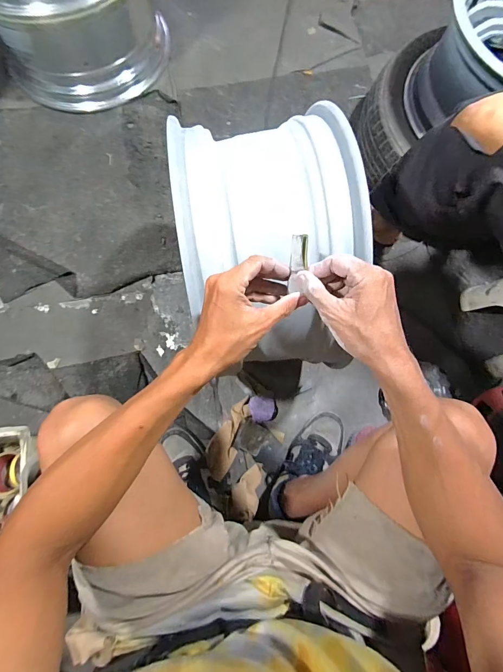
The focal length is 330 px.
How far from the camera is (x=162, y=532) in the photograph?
0.403 meters

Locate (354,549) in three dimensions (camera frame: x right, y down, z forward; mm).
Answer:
(132, 272, 421)

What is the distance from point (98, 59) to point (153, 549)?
3.762 ft

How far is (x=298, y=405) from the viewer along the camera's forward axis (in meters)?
0.780

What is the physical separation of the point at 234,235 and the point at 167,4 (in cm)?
112.4

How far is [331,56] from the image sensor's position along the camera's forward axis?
990 millimetres

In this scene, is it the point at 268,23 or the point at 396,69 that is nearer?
the point at 396,69

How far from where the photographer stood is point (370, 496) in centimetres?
41.6

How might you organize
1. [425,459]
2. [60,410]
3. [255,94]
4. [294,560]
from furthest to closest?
[255,94], [294,560], [60,410], [425,459]

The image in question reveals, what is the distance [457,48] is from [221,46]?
742 mm

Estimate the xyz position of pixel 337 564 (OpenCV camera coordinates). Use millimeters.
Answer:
(113, 298, 431)

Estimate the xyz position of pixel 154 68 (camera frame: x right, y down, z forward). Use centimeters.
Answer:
(-28.6, -78.9, 97.3)

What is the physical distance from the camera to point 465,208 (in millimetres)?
512

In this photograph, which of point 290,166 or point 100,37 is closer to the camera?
point 290,166

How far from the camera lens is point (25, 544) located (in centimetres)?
28.1

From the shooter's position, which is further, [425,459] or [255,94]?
[255,94]

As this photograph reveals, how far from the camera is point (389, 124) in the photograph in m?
0.772

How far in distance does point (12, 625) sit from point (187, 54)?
1.313 metres

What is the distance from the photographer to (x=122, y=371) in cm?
77.9

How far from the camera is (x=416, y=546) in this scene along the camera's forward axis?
38.0 centimetres

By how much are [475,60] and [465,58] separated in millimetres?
23

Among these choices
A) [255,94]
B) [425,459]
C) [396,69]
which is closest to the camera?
[425,459]

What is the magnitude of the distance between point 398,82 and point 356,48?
1.129 feet
